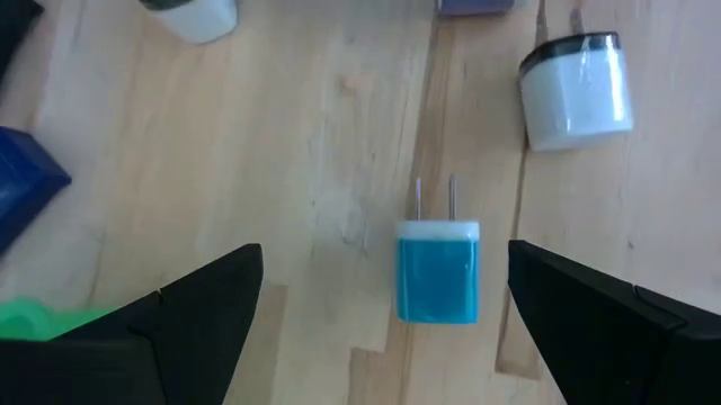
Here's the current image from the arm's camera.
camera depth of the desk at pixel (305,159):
16.7 cm
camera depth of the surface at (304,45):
16.8 cm
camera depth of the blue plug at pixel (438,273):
12.9 cm
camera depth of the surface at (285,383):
16.3 cm
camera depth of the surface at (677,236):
14.7 cm
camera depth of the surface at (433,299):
13.0 cm
